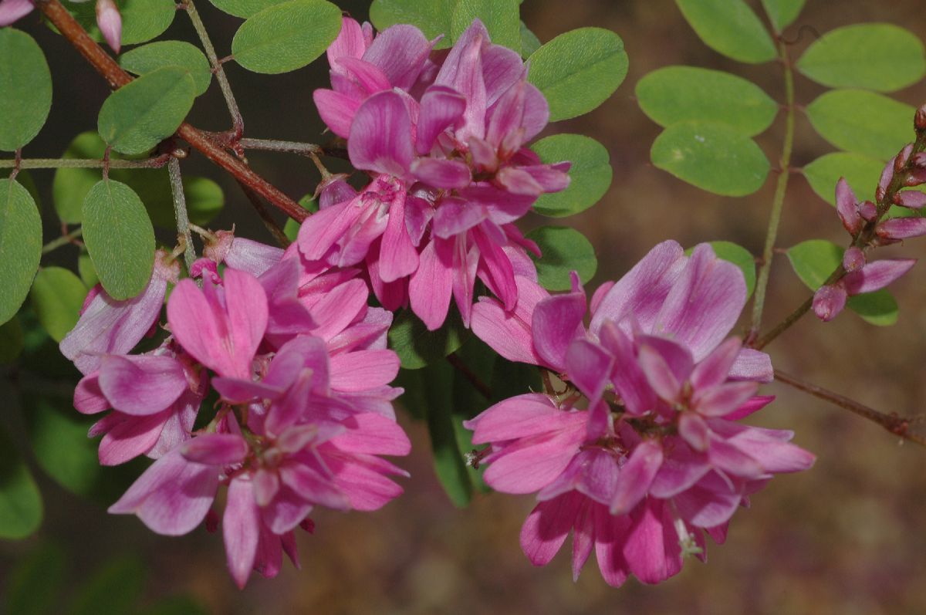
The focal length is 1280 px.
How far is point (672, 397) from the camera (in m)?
0.16
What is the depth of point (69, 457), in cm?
24.5
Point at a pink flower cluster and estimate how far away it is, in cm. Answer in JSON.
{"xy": [633, 416], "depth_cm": 16.3}
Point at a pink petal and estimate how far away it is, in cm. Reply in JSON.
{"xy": [241, 530], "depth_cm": 16.0}
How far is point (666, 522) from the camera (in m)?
0.17
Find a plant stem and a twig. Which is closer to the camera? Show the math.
Plant stem: at (775, 200), depth ≈ 22.6 cm
Twig: at (180, 212), depth ≈ 17.7 cm
Depths: 17.7 < 22.6
Closer to the camera: twig
